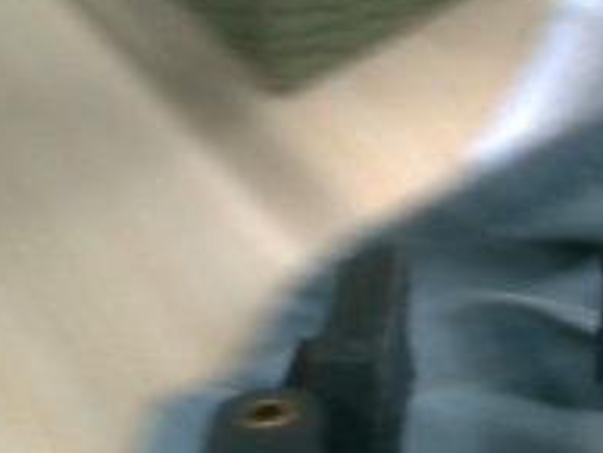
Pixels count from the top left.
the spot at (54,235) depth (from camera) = 0.249 metres.
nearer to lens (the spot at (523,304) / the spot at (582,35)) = The spot at (523,304).
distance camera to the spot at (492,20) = 0.294 metres.
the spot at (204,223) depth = 0.247 metres.
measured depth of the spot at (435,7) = 0.295 metres.
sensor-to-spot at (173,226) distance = 0.247 metres.
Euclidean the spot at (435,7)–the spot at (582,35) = 0.065 metres.
